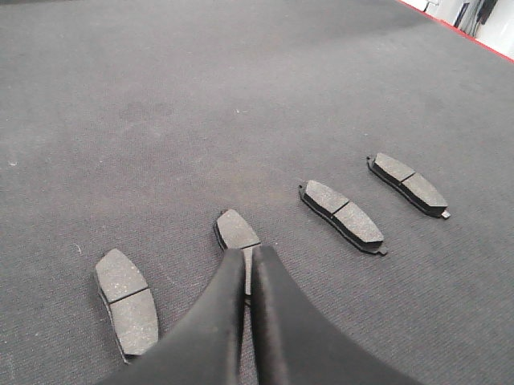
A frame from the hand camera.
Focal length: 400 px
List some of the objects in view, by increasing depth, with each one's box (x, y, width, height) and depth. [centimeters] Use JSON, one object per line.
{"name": "gray brake pad", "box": [95, 249, 63, 114], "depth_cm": 31.9}
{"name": "gray brake pad", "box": [214, 209, 46, 86], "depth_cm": 38.2}
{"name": "gray brake pad", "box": [300, 180, 87, 75], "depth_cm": 41.6}
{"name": "gray brake pad", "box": [368, 153, 82, 66], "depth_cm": 46.3}

